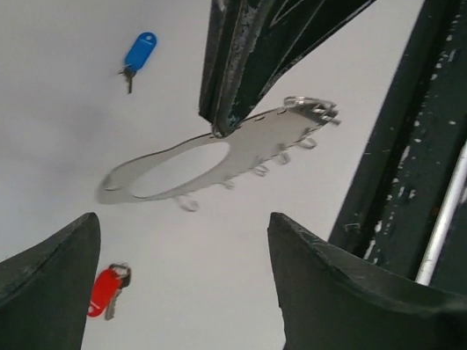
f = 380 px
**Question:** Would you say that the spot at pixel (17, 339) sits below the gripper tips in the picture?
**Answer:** Yes.

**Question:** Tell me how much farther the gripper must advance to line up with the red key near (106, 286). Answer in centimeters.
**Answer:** 6.7 centimeters.

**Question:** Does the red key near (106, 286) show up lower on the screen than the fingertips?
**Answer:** Yes.

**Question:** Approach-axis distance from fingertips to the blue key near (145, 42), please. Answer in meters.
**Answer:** 0.291 meters.

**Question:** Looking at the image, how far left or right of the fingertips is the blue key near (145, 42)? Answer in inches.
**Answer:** Left by 1.7 inches.

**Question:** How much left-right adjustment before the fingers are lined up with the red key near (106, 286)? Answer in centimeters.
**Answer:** Left by 7.5 centimeters.

